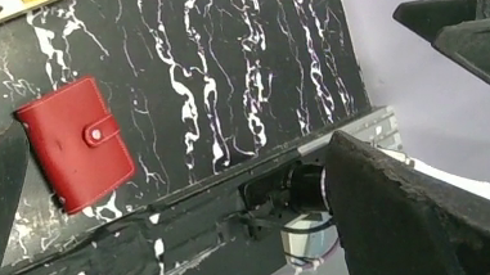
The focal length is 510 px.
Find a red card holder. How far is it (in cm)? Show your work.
Pixel: (81, 153)
Endpoints: (52, 93), (103, 195)
Size in pixels = √((103 - 52)² + (195 - 93)²) = 114 px
Actual size ≈ 10.3 cm
Depth = focal length × actual size / size in pixels = 510 × 10.3 / 114 = 46.1 cm
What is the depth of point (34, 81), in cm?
45.3
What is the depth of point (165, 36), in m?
0.561
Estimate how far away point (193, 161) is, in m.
0.558
